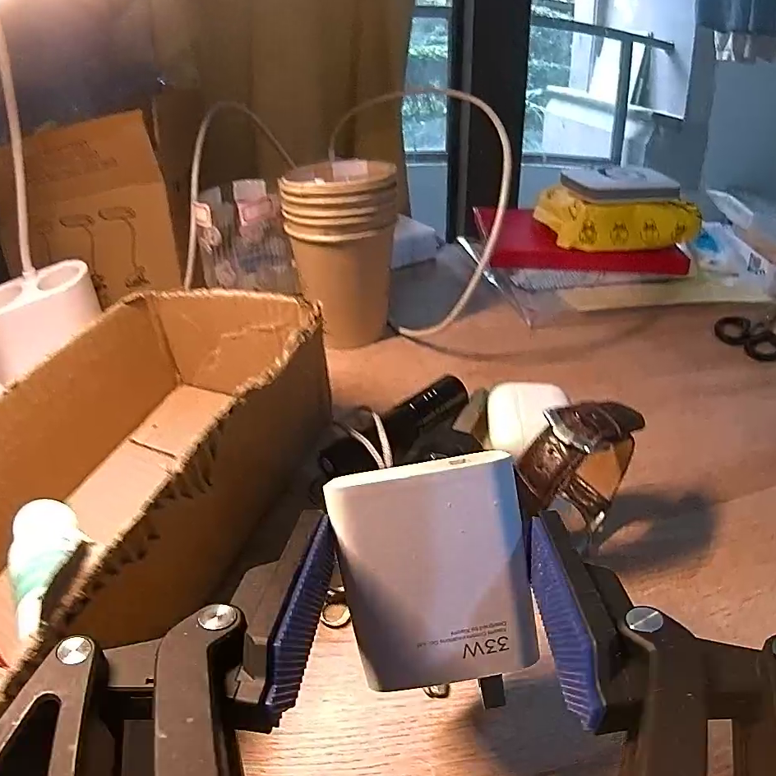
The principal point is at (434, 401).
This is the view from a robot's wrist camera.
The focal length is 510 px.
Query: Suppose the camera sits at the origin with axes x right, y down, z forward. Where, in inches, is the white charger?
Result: (0.1, 1.6, 4.4)
